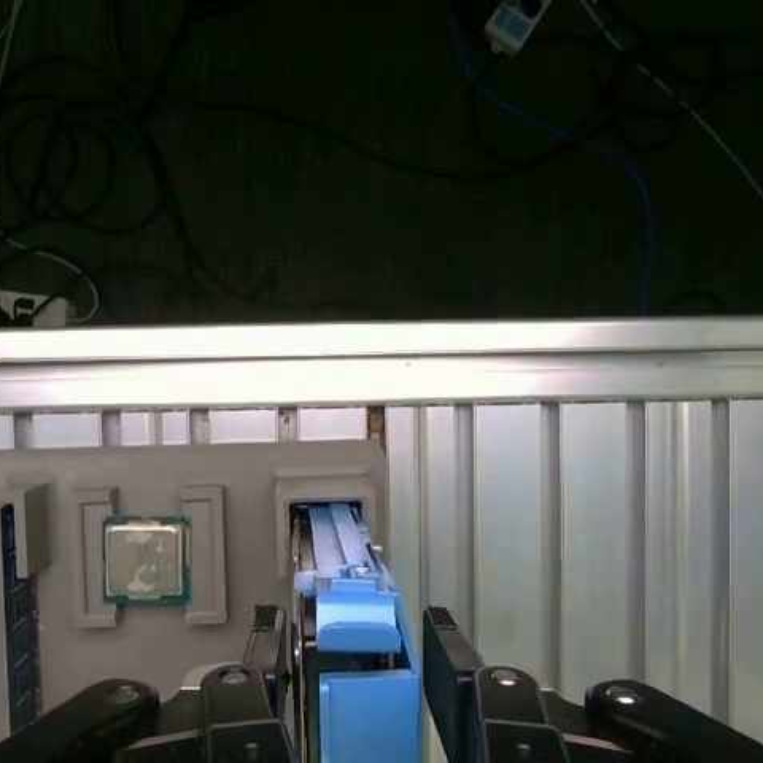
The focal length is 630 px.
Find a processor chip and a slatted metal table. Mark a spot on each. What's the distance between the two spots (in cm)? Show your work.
Processor chip: pixel (147, 560), depth ≈ 26.4 cm
Slatted metal table: pixel (574, 526), depth ≈ 28.8 cm
Gap in the image plane ≈ 19.0 cm
Depth gap = 28.8 - 26.4 = 2.4 cm
Straight-line distance = √(gap in the image plane² + depth gap²) = √(19.0² + 2.4²) = 19.2 cm
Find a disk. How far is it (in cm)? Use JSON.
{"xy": [344, 549], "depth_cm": 18.1}
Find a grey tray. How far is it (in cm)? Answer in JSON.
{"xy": [67, 479], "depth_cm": 27.4}
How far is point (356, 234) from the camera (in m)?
1.11
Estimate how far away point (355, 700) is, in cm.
12.4
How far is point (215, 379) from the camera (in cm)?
28.3
